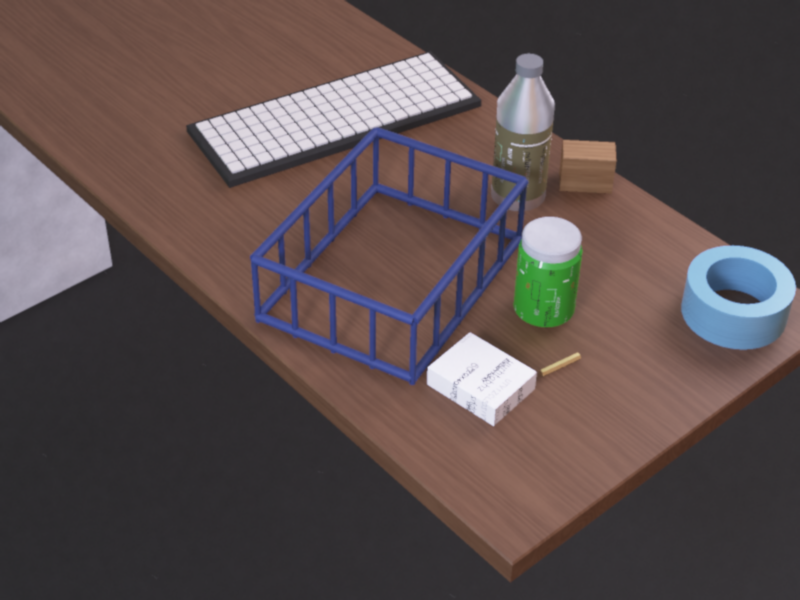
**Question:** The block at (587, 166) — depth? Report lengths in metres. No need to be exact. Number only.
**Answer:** 1.7

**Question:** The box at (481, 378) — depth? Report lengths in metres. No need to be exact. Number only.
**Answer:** 1.5

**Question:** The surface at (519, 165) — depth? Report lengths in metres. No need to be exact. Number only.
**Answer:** 1.7

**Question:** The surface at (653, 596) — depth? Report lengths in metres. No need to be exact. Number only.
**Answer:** 2.1

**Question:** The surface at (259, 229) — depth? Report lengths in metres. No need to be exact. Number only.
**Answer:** 1.7

